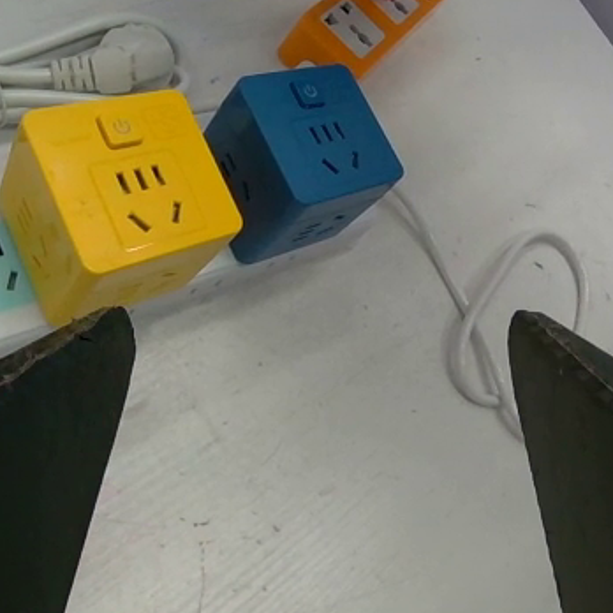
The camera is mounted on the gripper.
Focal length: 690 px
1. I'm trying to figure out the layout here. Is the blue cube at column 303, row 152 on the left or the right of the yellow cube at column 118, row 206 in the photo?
right
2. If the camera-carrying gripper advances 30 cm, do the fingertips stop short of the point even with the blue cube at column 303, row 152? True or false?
false
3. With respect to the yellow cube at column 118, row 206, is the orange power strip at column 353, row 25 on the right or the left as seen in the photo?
right
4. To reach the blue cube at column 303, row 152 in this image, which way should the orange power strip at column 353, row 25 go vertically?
down
